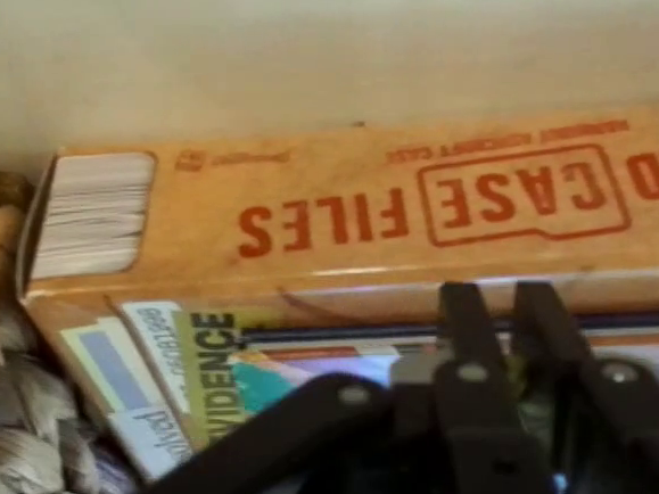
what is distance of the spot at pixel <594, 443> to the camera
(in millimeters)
118 millimeters

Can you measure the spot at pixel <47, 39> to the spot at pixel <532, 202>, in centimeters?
12.6 centimeters

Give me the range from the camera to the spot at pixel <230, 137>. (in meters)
0.230 meters

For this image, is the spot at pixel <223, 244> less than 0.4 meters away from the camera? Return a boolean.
True

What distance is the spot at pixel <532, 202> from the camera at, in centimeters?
20.4 centimeters

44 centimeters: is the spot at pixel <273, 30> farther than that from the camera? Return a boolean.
False

